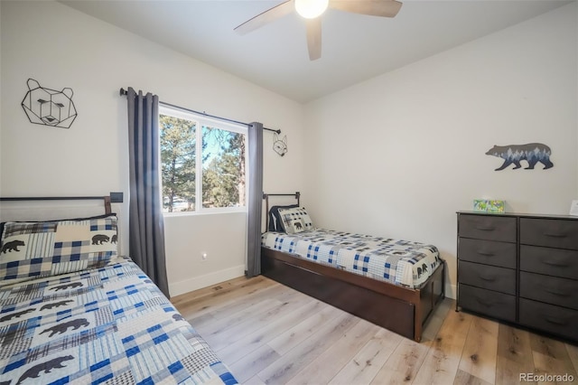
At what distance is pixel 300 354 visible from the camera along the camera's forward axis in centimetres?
162

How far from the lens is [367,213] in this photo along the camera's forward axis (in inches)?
125

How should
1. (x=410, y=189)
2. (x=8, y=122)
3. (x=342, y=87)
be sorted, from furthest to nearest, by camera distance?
(x=342, y=87) > (x=410, y=189) > (x=8, y=122)

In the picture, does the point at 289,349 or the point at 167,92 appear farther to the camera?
the point at 167,92

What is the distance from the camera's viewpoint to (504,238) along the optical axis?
6.33ft

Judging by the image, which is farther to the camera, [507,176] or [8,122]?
[507,176]

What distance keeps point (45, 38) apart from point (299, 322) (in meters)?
3.13

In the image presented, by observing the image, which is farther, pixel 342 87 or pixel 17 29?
pixel 342 87

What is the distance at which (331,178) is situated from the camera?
11.8ft

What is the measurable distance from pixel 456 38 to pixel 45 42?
3678 mm

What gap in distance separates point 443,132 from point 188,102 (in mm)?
2899

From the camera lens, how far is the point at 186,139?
2664 mm

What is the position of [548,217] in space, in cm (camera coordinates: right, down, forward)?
(201, 19, 175)

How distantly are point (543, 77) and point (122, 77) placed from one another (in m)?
3.84

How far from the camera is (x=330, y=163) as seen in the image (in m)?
3.61

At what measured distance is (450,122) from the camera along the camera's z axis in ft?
8.17

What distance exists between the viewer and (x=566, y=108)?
6.29 ft

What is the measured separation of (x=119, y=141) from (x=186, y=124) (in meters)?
0.74

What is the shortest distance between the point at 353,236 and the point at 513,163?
1748 mm

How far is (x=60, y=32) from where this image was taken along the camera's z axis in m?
1.85

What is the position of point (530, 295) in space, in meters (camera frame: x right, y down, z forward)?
(1.94, 0.83, 1.82)

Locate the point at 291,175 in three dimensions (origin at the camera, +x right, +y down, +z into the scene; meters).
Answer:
(0.04, -0.28, 3.74)

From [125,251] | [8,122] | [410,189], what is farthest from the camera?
[410,189]
